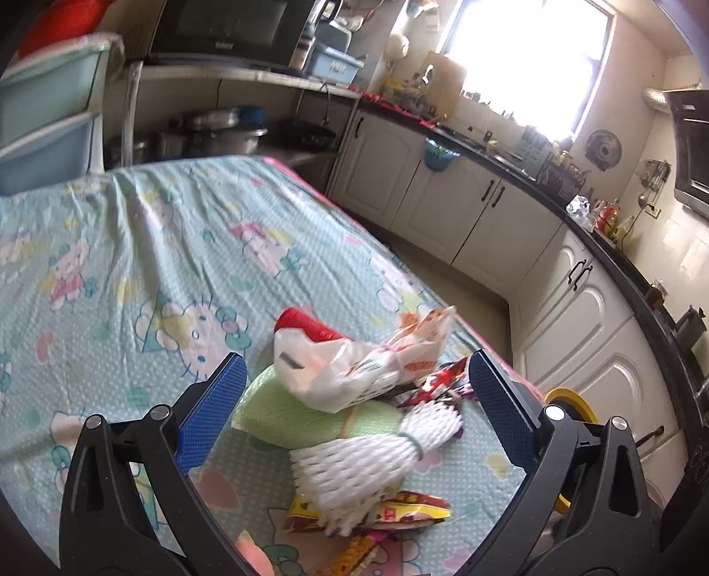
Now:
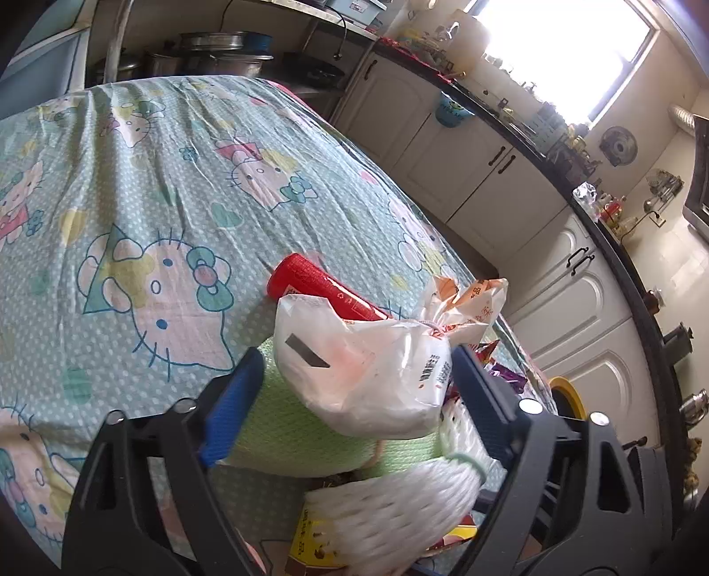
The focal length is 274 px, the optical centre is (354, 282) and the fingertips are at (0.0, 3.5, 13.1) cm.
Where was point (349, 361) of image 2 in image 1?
[315, 364]
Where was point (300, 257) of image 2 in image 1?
[295, 309]
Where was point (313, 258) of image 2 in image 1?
[307, 310]
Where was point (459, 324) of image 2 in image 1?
[410, 345]
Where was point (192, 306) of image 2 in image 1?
[222, 346]
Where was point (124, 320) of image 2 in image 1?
[174, 356]
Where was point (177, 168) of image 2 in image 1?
[200, 248]
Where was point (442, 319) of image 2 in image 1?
[399, 342]
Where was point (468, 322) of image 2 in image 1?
[417, 343]
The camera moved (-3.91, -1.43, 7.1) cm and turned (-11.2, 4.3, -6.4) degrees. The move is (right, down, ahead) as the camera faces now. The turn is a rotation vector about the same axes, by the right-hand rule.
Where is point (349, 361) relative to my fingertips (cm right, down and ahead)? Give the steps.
Same point in image 1: (315, 364)
Lens distortion: small
Without the rotation = (315, 364) rotated by (11.2, -4.3, 6.4) degrees = (290, 303)
Disparity in x = 290 - 349 = -59 px
Pixels from centre = 290 - 354 = -64 px
Depth = (focal length * move right - pixels from centre * move ahead) / disparity = (274 * (-3.91) - (-64) * 7.1) / (-59) = (-1071.34 - (-454.4)) / (-59) = -616.94 / (-59) = 10.5 cm
Right of the camera = (x - centre x) * depth / focal length = (349 - 354) * 10.5 / 274 = -0.2 cm
Down from the camera = (y - centre y) * depth / focal length = (361 - 282) * 10.5 / 274 = 3.0 cm
Offset = (right, down, depth) - fingertips = (-0.2, 3.0, 10.5) - (0.0, 3.5, 13.1) = (-0.2, -0.5, -2.6) cm
Between the fingers? maybe
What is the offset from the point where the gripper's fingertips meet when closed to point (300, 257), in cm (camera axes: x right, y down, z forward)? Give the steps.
Same point in image 1: (295, 309)
Lens distortion: small
Without the rotation = (295, 309) rotated by (11.2, -4.3, 6.4) degrees = (273, 247)
Disparity in x = 273 - 300 = -27 px
Pixels from centre = 273 - 354 = -81 px
Depth = (focal length * move right - pixels from centre * move ahead) / disparity = (274 * (-3.91) - (-81) * 7.1) / (-27) = (-1071.34 - (-575.1)) / (-27) = -496.24 / (-27) = 18.4 cm
Right of the camera = (x - centre x) * depth / focal length = (300 - 354) * 18.4 / 274 = -3.6 cm
Down from the camera = (y - centre y) * depth / focal length = (257 - 282) * 18.4 / 274 = -1.7 cm
Offset = (right, down, depth) - fingertips = (-3.6, -1.7, 18.4) - (0.0, 3.5, 13.1) = (-3.6, -5.2, 5.3) cm
Between the fingers? no
